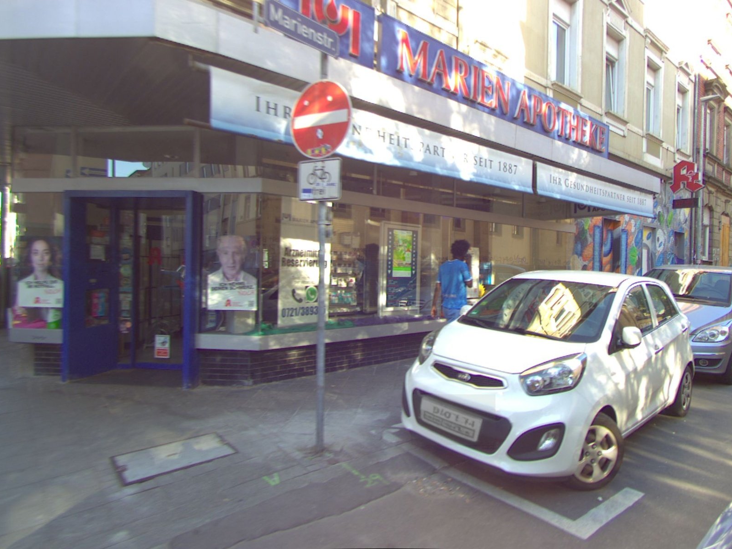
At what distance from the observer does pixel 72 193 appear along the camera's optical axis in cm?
554

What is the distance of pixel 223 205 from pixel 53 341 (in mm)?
2546

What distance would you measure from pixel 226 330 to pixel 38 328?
89.4 inches

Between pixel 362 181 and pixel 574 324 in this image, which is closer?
pixel 574 324

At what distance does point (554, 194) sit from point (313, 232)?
141 inches

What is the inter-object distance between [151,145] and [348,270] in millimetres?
3225

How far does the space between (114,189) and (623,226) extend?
11670 mm

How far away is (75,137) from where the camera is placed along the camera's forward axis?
5657mm

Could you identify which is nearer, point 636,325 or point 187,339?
point 636,325

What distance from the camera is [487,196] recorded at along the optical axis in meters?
9.87

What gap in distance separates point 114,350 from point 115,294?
2.39 ft

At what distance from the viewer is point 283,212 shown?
5.86 meters

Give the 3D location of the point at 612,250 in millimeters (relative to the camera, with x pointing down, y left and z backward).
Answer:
(-596, -6555, -11744)

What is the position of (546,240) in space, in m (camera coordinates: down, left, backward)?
(-0.76, -4.25, -10.48)

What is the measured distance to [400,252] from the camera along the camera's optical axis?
284 inches

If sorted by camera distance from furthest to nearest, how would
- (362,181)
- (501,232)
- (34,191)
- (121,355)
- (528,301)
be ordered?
(501,232) > (362,181) > (121,355) > (34,191) > (528,301)

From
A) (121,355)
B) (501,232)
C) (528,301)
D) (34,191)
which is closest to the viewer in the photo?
(528,301)

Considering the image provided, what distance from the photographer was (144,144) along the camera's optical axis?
6.32 meters

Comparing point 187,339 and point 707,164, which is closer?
point 187,339

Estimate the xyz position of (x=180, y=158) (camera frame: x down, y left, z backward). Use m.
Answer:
(-1.71, 2.85, -7.12)

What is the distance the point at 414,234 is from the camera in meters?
7.44

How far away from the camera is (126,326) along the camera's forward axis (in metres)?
6.38

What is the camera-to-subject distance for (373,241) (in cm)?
743
